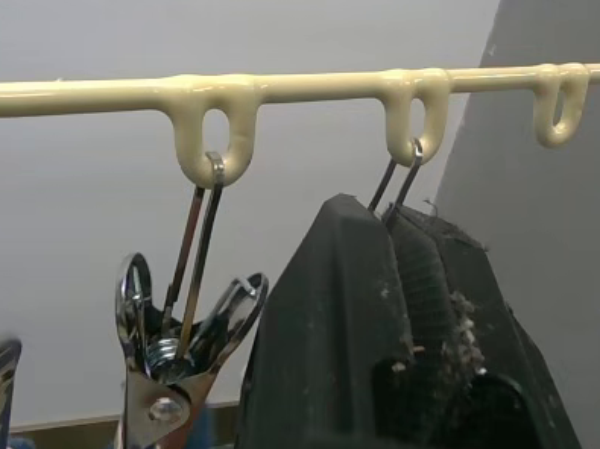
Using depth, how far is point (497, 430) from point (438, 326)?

About 0.5 inches.

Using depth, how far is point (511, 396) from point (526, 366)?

About 0.2 inches.

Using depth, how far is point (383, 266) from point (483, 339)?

About 0.6 inches.

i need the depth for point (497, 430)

I'd estimate 2.5 inches.

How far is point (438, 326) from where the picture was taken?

Roughly 2.8 inches from the viewpoint.

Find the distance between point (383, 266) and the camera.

About 3.0 inches.

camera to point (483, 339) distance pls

Its depth is about 2.7 inches.

